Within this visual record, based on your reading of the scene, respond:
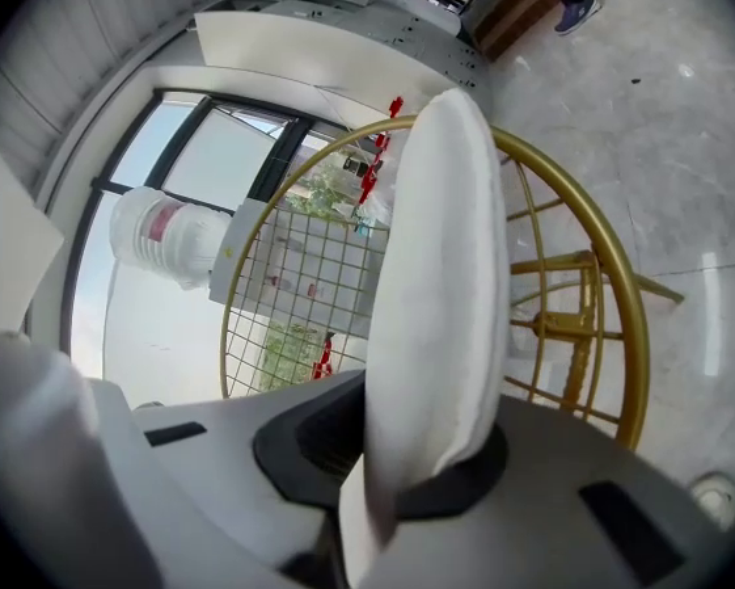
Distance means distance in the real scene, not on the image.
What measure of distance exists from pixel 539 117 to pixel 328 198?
51.49 inches

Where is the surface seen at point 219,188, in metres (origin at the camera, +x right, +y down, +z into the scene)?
(-0.995, -0.673, 1.046)

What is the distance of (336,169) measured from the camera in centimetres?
132.1

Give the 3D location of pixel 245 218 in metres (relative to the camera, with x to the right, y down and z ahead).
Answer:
(-0.329, -0.196, 0.466)

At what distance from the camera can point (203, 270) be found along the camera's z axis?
0.502 metres

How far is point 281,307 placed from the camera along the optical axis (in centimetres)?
50.3

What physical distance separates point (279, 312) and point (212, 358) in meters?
0.935

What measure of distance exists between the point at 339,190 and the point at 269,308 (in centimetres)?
116.8

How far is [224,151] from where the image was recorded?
103.8cm

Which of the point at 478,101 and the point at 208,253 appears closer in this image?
the point at 208,253

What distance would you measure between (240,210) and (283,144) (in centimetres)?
96.3

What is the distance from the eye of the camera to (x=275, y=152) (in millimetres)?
1028

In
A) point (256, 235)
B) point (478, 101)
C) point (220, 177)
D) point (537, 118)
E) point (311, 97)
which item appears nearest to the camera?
point (256, 235)

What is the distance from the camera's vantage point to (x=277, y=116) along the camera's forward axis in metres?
1.021

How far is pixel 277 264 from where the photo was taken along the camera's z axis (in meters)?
0.493

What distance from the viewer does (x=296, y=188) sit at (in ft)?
4.043

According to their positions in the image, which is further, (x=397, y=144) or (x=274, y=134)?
(x=274, y=134)

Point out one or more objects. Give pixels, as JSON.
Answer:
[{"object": "cushion", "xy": [440, 272]}, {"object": "gold seat ring", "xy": [615, 285]}]
